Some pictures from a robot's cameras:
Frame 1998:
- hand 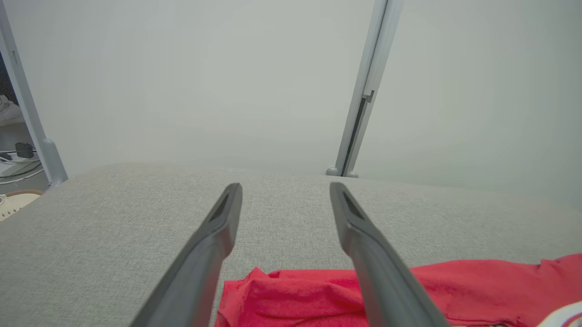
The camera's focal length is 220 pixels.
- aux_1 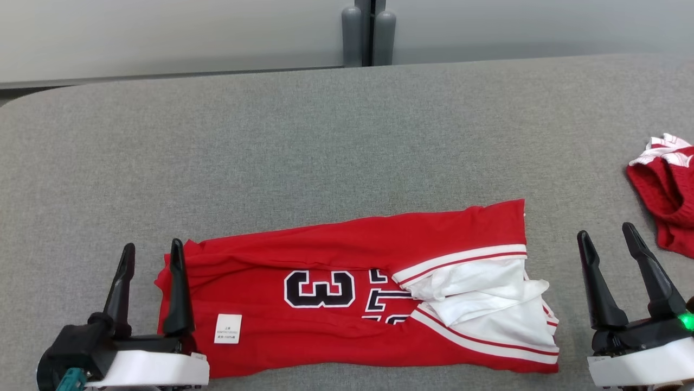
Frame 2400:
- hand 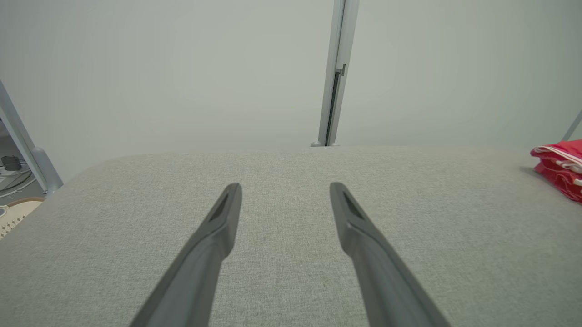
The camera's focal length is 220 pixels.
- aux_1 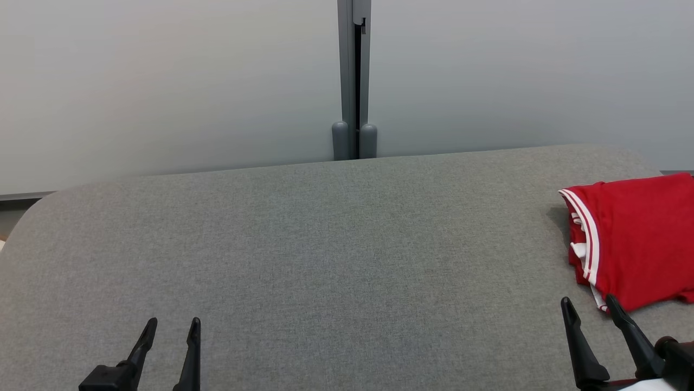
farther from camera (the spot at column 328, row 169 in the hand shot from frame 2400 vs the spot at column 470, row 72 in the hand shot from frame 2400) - The spot at column 470, row 72 in the hand shot from frame 2400
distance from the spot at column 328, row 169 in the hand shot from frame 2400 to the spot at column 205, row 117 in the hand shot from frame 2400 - 51.5 cm
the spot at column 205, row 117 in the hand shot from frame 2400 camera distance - 72.6 cm
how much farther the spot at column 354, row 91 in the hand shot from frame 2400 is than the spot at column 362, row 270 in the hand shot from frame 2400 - 65.7 cm
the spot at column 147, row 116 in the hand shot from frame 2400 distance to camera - 69.7 cm
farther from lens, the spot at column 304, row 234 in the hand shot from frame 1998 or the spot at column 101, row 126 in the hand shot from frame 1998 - The spot at column 101, row 126 in the hand shot from frame 1998
